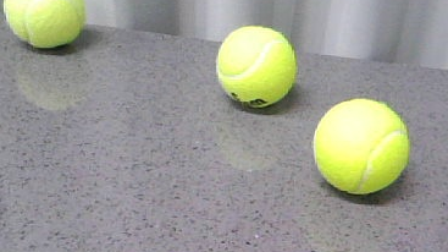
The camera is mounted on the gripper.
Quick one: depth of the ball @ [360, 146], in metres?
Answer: 0.391 m.
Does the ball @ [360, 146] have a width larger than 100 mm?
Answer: No.
